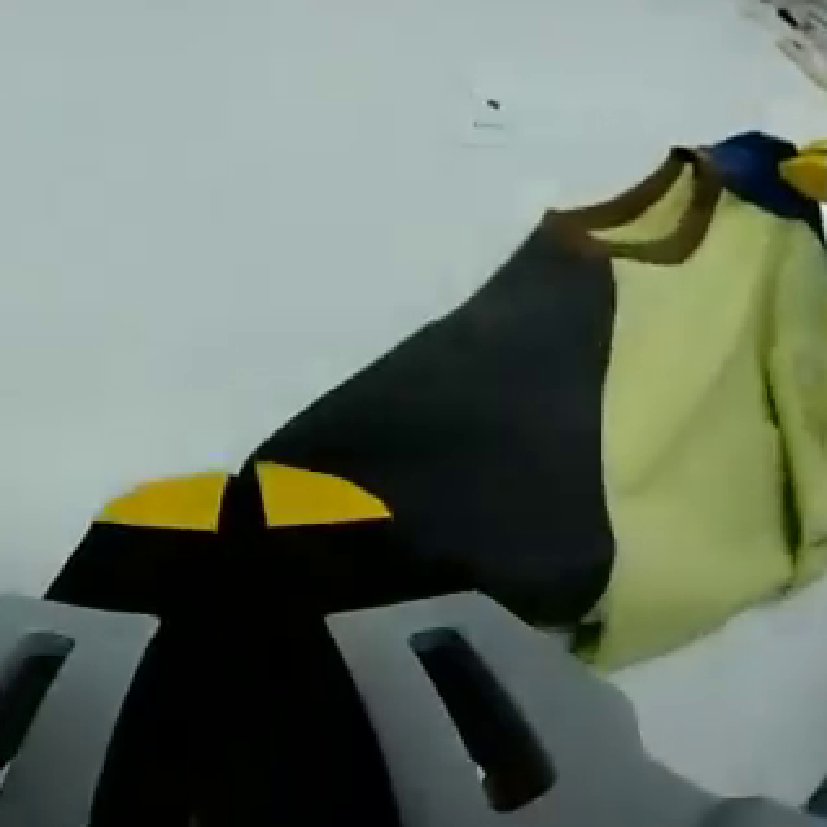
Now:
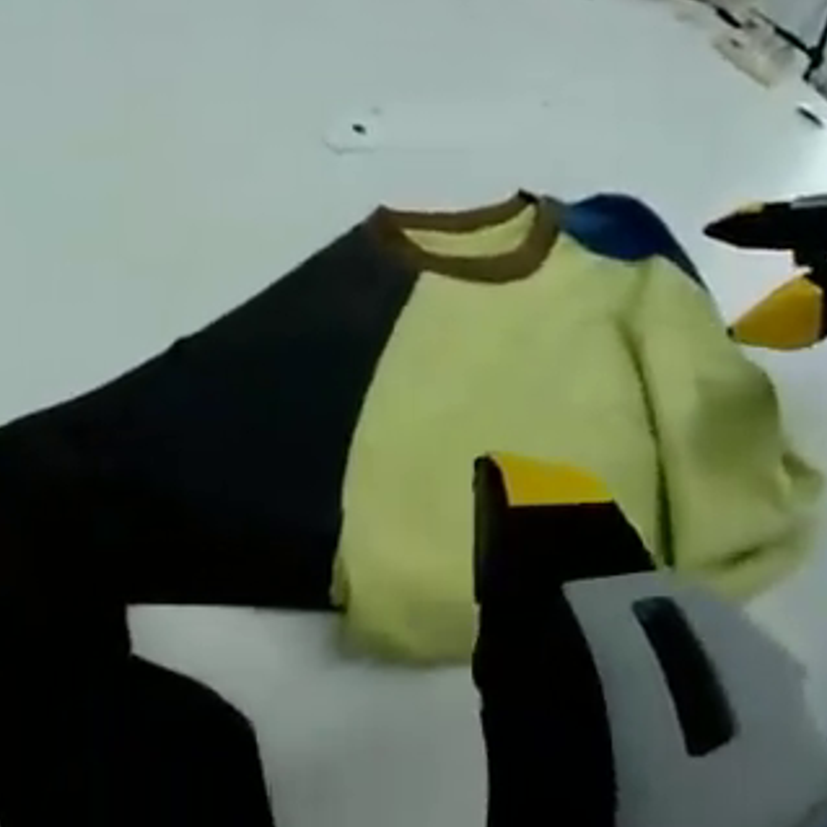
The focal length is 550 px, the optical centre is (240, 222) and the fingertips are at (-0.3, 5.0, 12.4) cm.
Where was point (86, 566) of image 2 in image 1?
[334, 587]
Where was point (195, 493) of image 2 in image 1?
[456, 514]
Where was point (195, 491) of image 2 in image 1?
[456, 511]
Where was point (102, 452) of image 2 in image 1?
[366, 460]
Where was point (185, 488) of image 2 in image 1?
[445, 509]
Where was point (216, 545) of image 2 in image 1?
[476, 566]
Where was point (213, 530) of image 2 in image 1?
[475, 550]
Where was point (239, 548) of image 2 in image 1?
[499, 566]
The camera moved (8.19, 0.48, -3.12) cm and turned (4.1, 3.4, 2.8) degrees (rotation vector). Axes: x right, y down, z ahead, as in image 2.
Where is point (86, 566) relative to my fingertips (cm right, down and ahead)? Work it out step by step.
Match in image 1: (334, 587)
Lens distortion: too large to triangulate
Depth by eye ≈ 16.2 cm
Right of the camera ≈ -5.4 cm
Down from the camera ≈ 12.2 cm
Offset = (right, down, depth) - fingertips = (-5.4, 12.2, 16.2) - (-0.3, 5.0, 12.4) = (-5.1, 7.2, 3.8) cm
Is that point where the fingertips would close? no
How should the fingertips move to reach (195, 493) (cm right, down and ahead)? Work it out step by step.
Match in image 1: (456, 514)
Lens distortion: too large to triangulate
Depth by eye ≈ 18.3 cm
Right of the camera ≈ -1.6 cm
Down from the camera ≈ 9.9 cm
Offset = (right, down, depth) - fingertips = (-1.6, 9.9, 18.3) - (-0.3, 5.0, 12.4) = (-1.3, 4.9, 5.9) cm
Is that point where the fingertips would close? no
